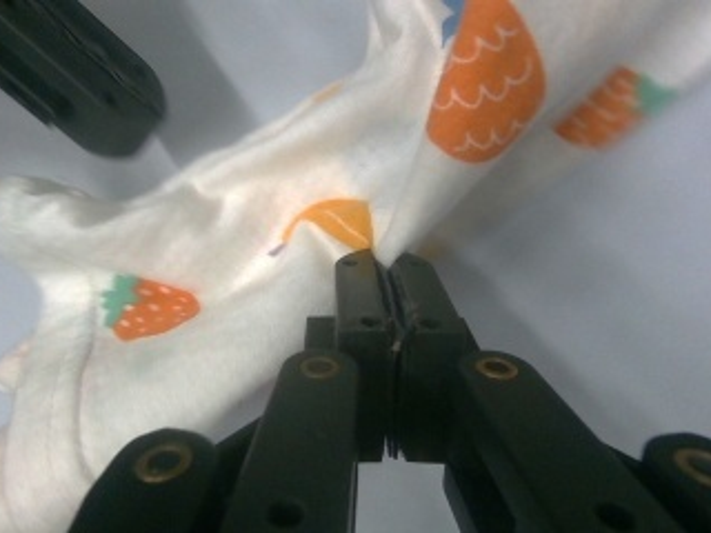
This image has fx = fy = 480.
* **direct distance the fabric at (227, 289)–the point at (387, 61) (centimetres):** 7.0
